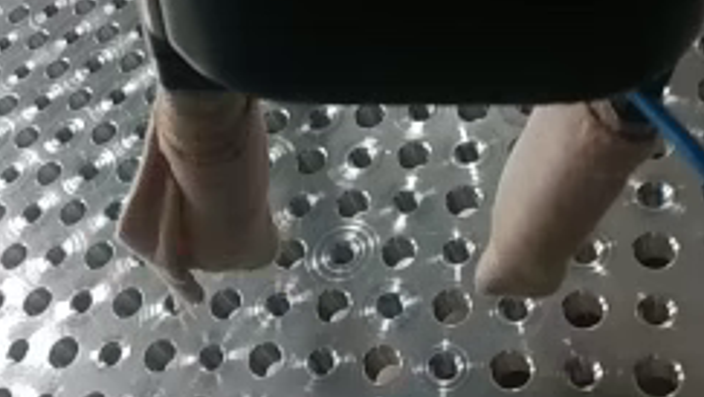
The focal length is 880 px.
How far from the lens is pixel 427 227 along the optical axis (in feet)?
0.68

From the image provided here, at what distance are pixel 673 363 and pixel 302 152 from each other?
0.351 feet

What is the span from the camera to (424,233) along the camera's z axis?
20.8 cm

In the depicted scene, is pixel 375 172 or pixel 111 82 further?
pixel 111 82

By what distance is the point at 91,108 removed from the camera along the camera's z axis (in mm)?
271

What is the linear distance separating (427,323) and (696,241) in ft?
0.19

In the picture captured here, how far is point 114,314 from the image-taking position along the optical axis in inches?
8.80

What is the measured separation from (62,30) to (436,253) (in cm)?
16.7

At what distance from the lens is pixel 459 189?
0.21m

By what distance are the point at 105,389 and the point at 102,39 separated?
129 mm

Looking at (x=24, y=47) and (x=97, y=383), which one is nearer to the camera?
(x=97, y=383)

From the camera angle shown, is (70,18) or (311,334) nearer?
(311,334)

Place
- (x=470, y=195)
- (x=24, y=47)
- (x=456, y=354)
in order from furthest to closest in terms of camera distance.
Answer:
1. (x=24, y=47)
2. (x=470, y=195)
3. (x=456, y=354)

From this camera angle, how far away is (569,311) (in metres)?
0.19

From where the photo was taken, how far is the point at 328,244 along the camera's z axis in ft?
0.70

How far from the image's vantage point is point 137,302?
0.733ft

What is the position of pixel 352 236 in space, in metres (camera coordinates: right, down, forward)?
(0.000, 0.009, 0.214)

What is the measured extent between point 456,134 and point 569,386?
0.07 m

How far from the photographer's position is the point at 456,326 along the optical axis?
0.629 ft

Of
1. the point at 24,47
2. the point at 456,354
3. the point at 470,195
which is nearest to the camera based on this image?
the point at 456,354

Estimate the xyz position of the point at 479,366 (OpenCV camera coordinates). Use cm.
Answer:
(2.7, 3.5, 18.5)

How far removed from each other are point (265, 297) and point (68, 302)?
0.187 feet

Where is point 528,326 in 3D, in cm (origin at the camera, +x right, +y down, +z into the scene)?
(3.7, 2.7, 18.6)
